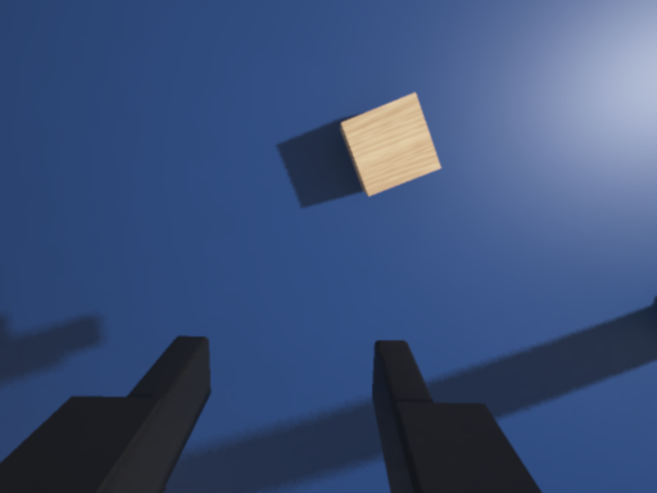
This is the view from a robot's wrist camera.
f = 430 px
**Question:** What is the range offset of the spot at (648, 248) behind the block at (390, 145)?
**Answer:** 62 mm behind.

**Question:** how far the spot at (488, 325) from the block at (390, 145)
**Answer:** Roughly 180 mm.

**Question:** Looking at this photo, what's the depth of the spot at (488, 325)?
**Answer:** 358 mm or so.

